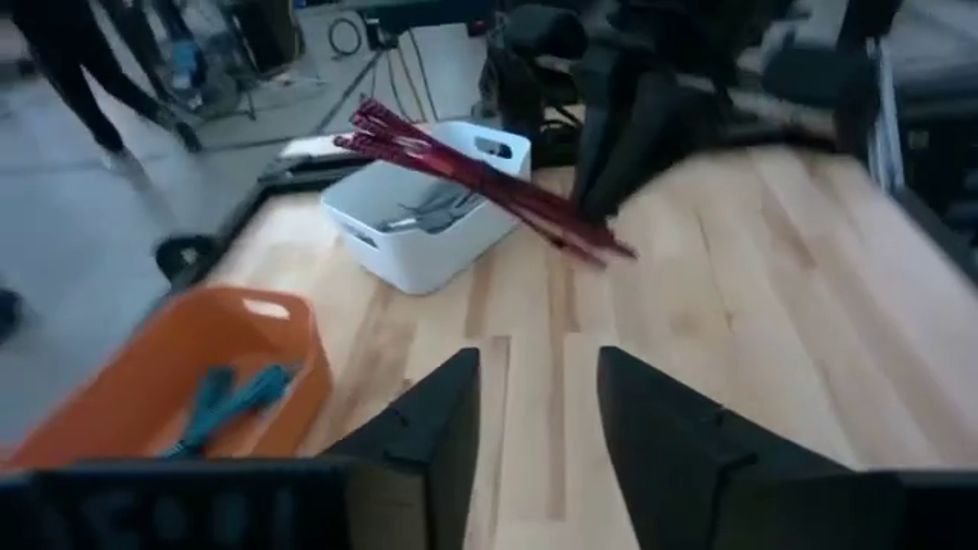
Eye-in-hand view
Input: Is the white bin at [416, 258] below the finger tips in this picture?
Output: No
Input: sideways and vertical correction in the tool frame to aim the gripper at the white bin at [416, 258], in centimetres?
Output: Left 8.1 cm; down 8.0 cm
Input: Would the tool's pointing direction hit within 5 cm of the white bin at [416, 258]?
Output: No
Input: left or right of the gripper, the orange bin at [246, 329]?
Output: Left
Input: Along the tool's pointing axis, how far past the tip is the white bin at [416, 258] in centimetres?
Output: 33.0 cm
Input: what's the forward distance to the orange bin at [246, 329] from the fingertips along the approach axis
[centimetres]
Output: 29.5 cm
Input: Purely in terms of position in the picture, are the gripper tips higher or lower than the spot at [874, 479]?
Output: Higher
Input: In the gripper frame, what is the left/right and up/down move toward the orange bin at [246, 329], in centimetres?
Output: Left 22.8 cm; down 13.4 cm
